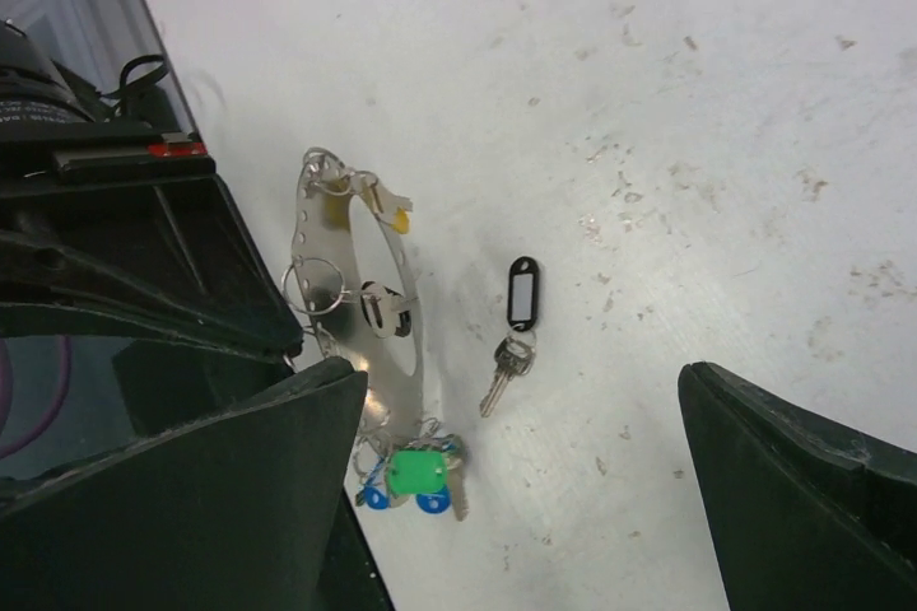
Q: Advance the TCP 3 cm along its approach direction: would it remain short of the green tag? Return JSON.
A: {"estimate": true}
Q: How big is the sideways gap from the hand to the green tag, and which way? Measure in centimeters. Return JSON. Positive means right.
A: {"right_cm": -6}
